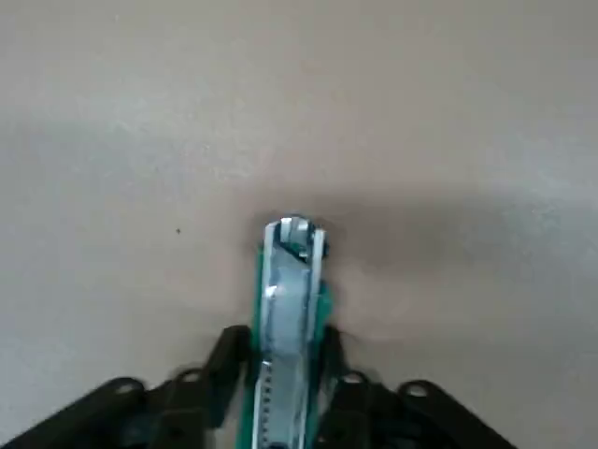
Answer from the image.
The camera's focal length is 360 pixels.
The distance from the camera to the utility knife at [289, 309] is 5.5 in.
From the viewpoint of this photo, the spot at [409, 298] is 5.9 in away.
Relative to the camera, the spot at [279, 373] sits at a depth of 5.6 in.
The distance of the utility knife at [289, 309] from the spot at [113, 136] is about 4.0 in.
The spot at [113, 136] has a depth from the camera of 5.9 in.
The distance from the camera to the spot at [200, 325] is 6.2 in.
